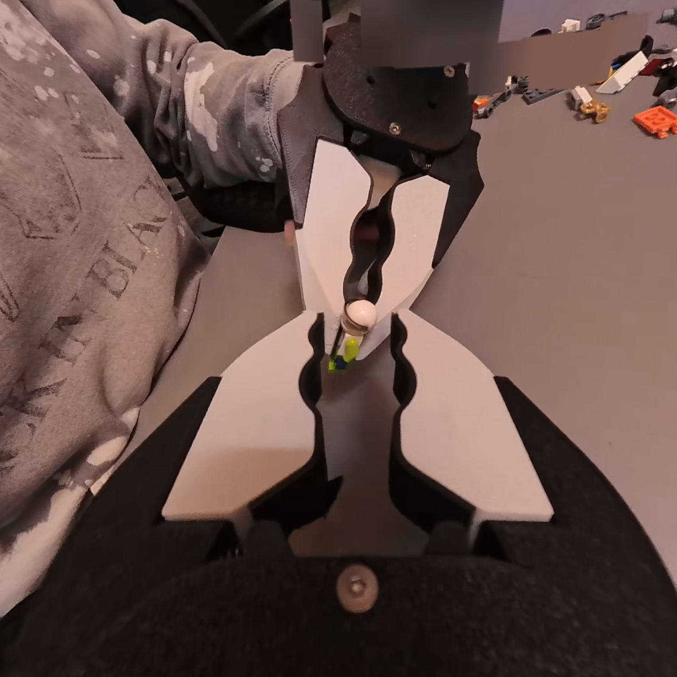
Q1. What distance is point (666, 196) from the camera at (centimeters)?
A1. Point (666, 196) sits 19.7 cm from the camera.

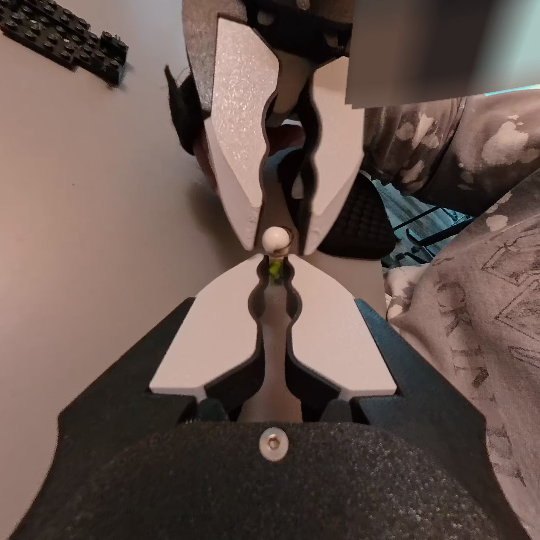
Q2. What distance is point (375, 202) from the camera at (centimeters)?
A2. Point (375, 202) sits 33.2 cm from the camera.

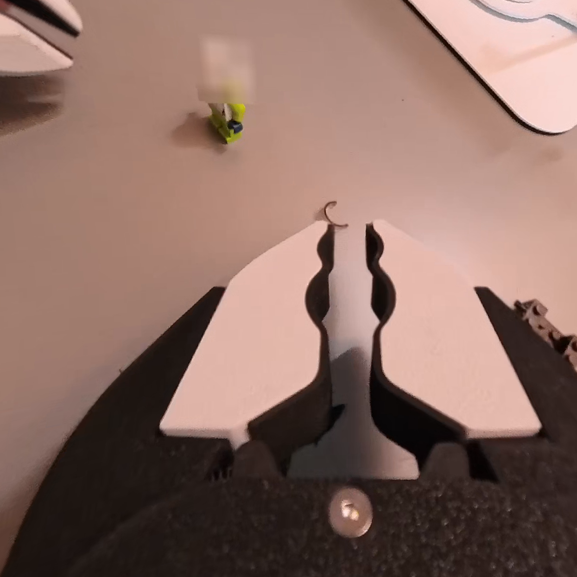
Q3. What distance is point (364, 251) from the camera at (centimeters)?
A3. Point (364, 251) sits 17.1 cm from the camera.

